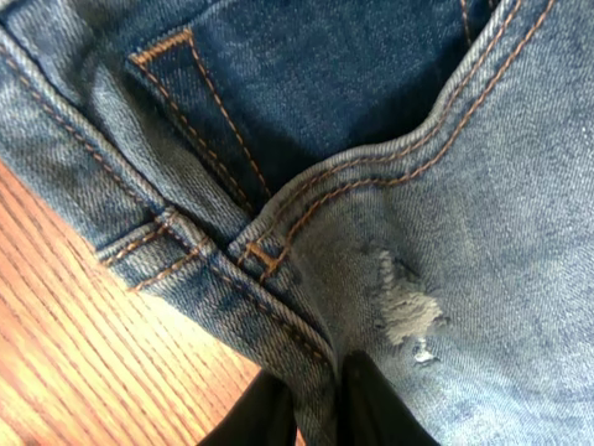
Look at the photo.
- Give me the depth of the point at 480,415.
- 14.9 cm
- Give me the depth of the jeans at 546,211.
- 11.9 cm
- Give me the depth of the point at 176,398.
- 16.5 cm
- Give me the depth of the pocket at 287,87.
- 11.8 cm
